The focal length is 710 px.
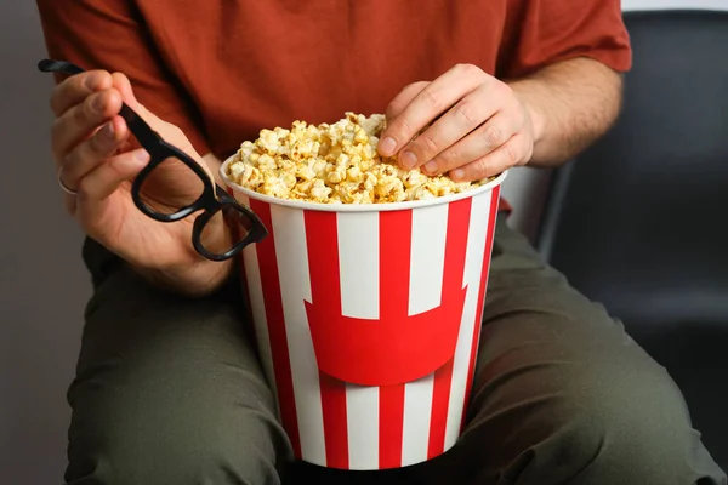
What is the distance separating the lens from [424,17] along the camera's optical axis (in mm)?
892

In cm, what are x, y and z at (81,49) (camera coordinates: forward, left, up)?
(83, 33, 23)

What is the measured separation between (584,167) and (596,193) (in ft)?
0.15

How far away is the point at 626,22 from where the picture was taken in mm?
1125

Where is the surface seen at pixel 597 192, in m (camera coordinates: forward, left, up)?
(1.16, -0.38, 0.08)

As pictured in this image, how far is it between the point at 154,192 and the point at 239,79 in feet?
0.75

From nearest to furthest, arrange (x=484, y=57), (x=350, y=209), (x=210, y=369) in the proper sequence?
1. (x=350, y=209)
2. (x=210, y=369)
3. (x=484, y=57)

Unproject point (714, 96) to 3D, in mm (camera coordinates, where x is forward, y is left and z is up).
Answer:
(1121, -556, 232)

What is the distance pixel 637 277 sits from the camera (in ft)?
3.82

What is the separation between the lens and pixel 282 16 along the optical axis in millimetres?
849

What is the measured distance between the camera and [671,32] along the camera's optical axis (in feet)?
3.68

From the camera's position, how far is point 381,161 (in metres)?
0.67

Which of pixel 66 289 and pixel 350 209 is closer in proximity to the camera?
pixel 350 209

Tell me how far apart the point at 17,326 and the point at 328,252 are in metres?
0.83

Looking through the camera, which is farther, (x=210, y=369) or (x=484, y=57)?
(x=484, y=57)

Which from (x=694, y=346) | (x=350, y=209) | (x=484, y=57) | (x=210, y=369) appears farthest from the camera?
(x=694, y=346)

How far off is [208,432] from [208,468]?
0.03m

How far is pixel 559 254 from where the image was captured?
3.88 feet

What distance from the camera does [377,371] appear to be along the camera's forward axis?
689 millimetres

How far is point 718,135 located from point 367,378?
2.53 ft

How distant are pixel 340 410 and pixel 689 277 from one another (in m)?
0.72

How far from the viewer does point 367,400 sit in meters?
0.72
